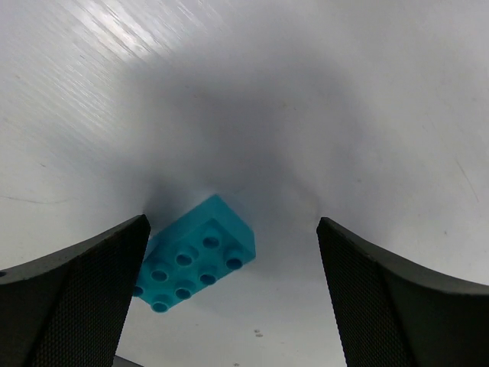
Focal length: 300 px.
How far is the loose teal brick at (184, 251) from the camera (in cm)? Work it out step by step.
Real span ~ 3.3 cm
Endpoints: (167, 227), (208, 285)
Apparent span = sqrt((208 - 167)**2 + (285 - 227)**2) = 71 px
Depth = focal length * real span / apparent span = 300 * 3.3 / 71 = 13.9 cm
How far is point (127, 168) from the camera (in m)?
0.13
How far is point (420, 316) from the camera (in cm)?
6.2
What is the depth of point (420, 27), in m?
0.11
